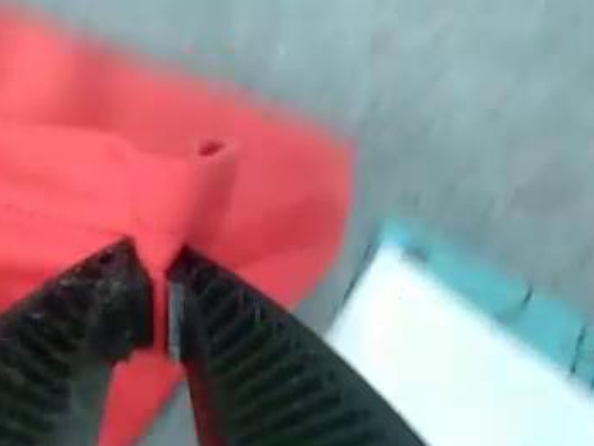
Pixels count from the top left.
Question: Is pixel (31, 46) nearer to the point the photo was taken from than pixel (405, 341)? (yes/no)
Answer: yes

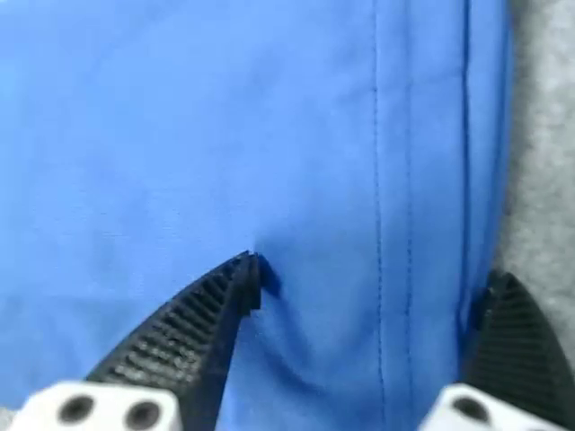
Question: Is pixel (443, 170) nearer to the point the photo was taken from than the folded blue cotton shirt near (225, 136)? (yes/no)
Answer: yes

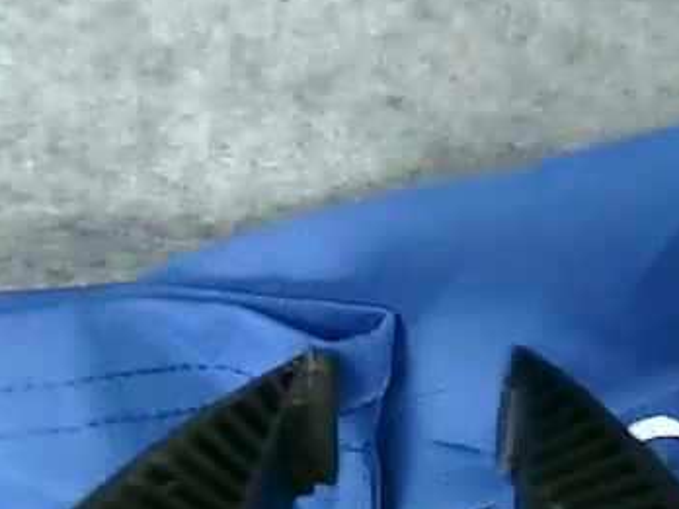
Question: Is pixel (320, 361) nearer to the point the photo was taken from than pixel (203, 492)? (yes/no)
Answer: no

